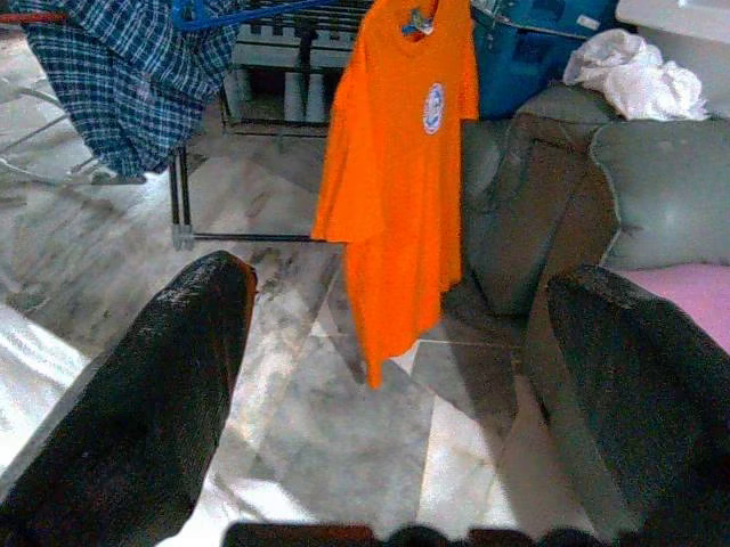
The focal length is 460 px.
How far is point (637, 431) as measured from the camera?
7.3cm

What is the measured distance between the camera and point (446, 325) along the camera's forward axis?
1.020 metres

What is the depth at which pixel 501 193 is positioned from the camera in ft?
3.061

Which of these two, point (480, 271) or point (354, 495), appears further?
point (480, 271)

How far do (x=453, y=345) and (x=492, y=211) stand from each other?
0.299m

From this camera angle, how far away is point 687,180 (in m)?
0.590

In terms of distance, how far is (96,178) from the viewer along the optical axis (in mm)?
1271

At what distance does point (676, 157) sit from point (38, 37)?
2.606 feet

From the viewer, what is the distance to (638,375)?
72mm

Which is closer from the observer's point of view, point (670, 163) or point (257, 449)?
point (670, 163)

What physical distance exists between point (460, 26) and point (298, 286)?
62.8cm

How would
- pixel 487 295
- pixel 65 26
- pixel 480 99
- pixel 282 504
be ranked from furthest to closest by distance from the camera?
pixel 487 295
pixel 480 99
pixel 282 504
pixel 65 26

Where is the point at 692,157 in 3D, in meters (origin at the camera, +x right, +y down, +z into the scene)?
(0.433, -0.148, 0.607)

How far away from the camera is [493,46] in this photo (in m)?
0.843

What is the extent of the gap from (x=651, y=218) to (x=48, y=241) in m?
1.240

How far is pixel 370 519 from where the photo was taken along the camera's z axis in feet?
2.322

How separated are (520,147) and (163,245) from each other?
848mm

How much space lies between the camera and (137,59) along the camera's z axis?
56.8 centimetres

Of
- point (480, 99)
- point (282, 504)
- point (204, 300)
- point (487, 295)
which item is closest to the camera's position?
point (204, 300)

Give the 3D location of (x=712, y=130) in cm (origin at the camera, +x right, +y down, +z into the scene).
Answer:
(48.9, -19.6, 64.7)

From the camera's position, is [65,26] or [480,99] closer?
[65,26]

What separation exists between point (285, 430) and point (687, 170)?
72.3 cm

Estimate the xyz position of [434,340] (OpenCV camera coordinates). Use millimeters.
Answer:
(147, 151, 983)
